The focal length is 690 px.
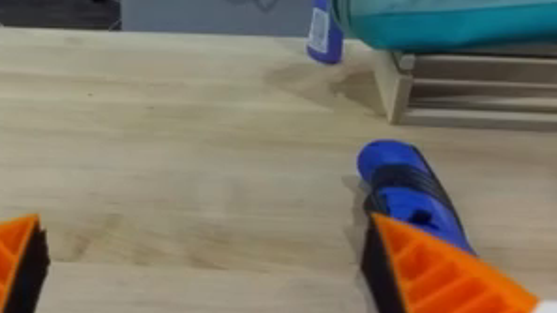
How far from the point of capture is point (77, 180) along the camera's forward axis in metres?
0.456

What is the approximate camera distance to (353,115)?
1.827 ft

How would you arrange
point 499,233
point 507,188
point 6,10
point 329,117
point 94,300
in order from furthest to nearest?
point 6,10, point 329,117, point 507,188, point 499,233, point 94,300

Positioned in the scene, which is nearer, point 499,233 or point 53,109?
point 499,233

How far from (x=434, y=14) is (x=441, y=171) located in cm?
11.5

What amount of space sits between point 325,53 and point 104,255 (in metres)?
0.302

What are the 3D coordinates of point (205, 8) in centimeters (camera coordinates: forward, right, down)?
(151.3, -16.3, -32.5)

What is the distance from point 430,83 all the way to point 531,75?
75mm

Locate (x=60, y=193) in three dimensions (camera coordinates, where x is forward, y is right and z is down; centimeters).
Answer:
(44.3, -14.5, 2.5)

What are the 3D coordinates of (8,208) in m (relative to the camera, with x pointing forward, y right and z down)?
(0.426, -0.175, 0.034)

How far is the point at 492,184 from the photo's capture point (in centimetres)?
49.5

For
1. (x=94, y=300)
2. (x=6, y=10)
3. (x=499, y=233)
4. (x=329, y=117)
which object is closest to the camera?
(x=94, y=300)

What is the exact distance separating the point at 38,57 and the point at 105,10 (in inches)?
91.19

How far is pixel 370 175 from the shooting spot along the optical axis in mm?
450

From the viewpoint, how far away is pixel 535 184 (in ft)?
1.639

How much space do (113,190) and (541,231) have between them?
27.7 cm

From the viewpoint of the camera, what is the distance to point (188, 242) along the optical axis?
1.369 feet

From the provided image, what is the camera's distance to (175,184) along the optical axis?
464 mm

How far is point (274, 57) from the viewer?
62.8 cm

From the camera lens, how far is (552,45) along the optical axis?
0.549 metres

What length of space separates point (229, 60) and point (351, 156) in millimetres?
169

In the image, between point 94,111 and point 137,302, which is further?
point 94,111

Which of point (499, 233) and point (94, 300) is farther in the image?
point (499, 233)
